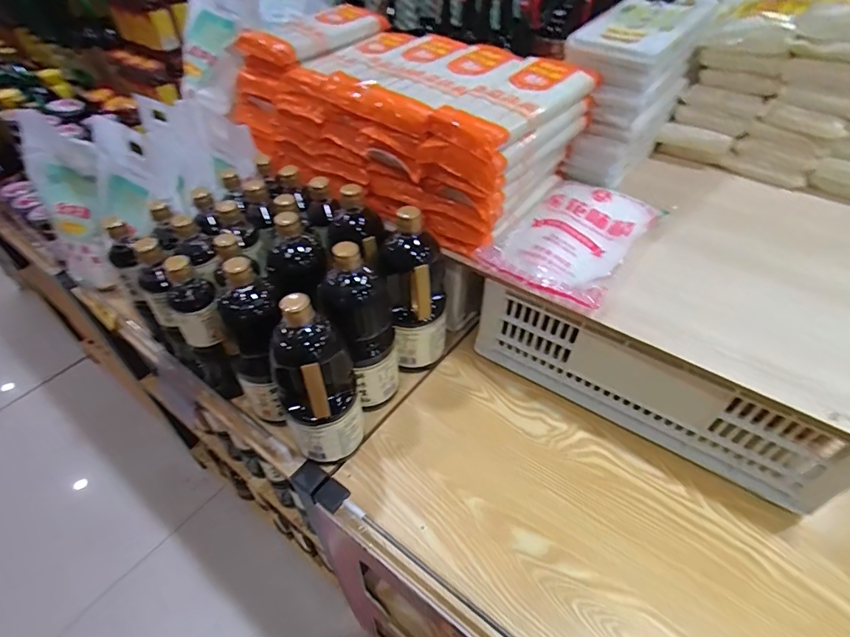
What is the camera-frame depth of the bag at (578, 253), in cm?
68.8
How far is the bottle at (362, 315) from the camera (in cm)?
66.8
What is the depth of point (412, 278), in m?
0.675
